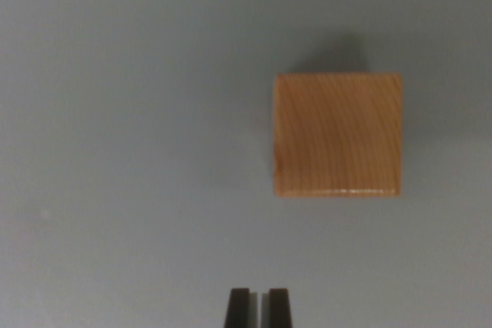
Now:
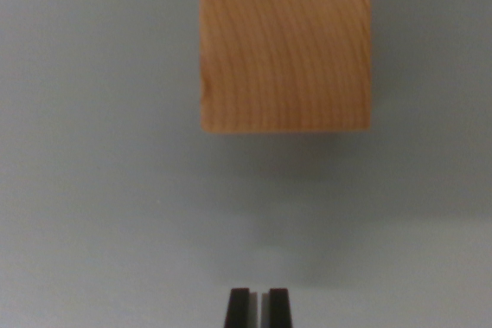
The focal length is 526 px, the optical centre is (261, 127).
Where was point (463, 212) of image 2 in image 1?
[466, 251]
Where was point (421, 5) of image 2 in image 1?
[435, 87]
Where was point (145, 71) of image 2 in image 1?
[217, 136]
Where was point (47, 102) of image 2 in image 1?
[139, 160]
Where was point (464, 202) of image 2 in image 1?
[468, 243]
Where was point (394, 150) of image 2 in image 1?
[413, 201]
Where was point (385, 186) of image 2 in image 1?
[405, 230]
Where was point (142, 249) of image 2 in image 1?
[212, 277]
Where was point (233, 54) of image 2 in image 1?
[299, 140]
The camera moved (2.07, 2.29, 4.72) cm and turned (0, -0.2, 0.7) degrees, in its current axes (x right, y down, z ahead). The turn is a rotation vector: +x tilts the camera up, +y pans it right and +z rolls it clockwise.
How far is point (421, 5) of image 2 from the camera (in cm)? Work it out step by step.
Match in image 1: (435, 87)
Lens distortion: small
Corrected for the turn = (435, 87) rotated by (0, 0.2, -0.7) degrees = (437, 85)
Parallax in y = 85 - 5 = 80 px
Pixels from centre = 85 - 127 = -42 px
Depth = (focal length * move down - pixels from centre * move ahead) / parallax = (526 * 2.29 - (-42) * 4.72) / 80 = (1204.54 - (-198.24)) / 80 = 1402.78 / 80 = 17.5 cm
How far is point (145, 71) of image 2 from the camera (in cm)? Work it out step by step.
Match in image 1: (217, 136)
Lens distortion: small
Corrected for the turn = (217, 136) rotated by (0, 0.2, -0.7) degrees = (219, 137)
Parallax in x = 219 - 145 = 74 px
Pixels from centre = 219 - 261 = -42 px
Depth = (focal length * move right - pixels from centre * move ahead) / parallax = (526 * 2.07 - (-42) * 4.72) / 74 = (1088.82 - (-198.24)) / 74 = 1287.06 / 74 = 17.4 cm
